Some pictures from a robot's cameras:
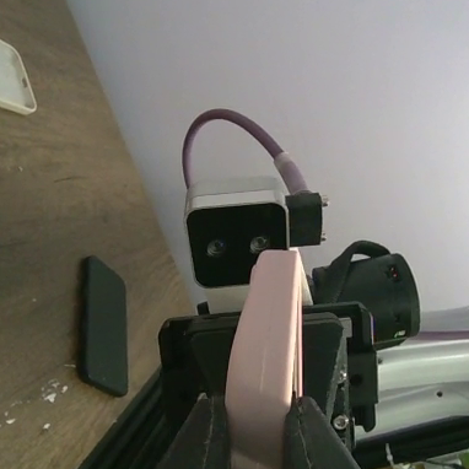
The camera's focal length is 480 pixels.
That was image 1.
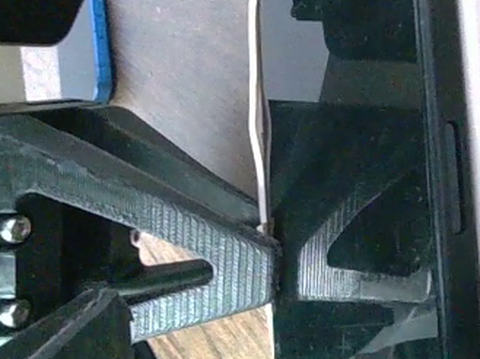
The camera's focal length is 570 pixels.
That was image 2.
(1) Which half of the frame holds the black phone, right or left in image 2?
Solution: Right
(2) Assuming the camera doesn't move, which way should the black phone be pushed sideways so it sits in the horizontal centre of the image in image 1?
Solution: Right
